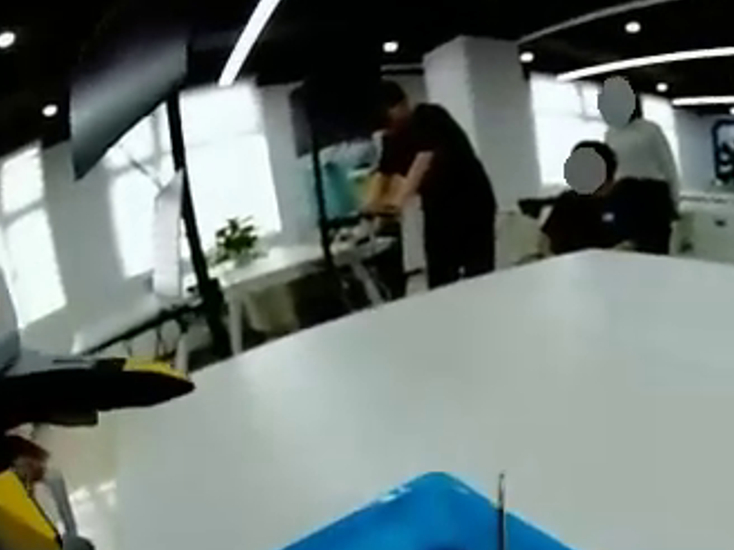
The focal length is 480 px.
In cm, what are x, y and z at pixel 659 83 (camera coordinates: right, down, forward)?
(339.3, -271.6, 491.6)

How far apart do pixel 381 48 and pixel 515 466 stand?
181.74 inches

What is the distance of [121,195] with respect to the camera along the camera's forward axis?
380.2cm

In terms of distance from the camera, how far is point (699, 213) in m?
2.158

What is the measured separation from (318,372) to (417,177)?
1686 millimetres

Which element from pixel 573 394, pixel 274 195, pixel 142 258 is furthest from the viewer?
pixel 274 195

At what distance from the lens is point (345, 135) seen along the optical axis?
1.951 m

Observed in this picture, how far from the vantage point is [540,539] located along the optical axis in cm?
17.3

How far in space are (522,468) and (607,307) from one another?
1.441 ft

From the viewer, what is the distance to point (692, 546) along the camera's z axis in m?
0.187

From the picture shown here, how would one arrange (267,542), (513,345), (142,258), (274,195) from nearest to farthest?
(267,542) < (513,345) < (142,258) < (274,195)

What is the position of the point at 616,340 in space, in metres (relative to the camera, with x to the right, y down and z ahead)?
(0.303, 0.073, 0.519)

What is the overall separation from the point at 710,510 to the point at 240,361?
2.314 feet

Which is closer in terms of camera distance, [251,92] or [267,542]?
[267,542]

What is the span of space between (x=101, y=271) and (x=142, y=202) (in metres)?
0.667

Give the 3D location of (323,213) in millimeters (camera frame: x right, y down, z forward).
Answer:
(-192, -265, 2016)

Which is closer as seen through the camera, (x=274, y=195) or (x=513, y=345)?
(x=513, y=345)

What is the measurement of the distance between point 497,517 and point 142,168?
166.34 inches

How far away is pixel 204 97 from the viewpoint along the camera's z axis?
4070 millimetres

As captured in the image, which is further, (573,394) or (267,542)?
(573,394)

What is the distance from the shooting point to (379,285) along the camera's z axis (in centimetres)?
253.6

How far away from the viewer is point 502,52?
3946 mm

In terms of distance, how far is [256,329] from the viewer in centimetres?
312.4
